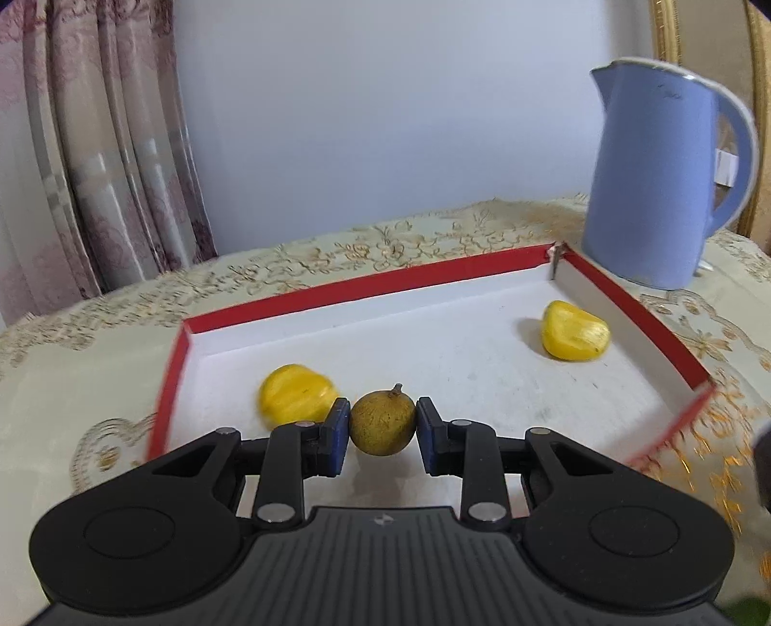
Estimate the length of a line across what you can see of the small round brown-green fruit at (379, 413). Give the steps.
True span ≈ 2.6 cm
Endpoints: (372, 392), (393, 454)
Span in pixels = √((393 - 372)² + (454 - 392)²) = 65 px
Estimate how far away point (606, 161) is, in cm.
29.1
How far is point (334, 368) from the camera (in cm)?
23.1
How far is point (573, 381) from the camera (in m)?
0.206
